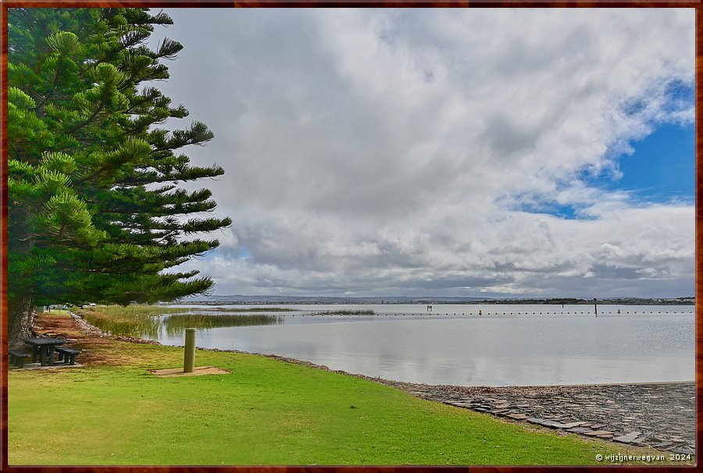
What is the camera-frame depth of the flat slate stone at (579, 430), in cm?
430.9
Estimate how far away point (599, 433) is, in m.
4.19
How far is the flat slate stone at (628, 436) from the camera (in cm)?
399.8
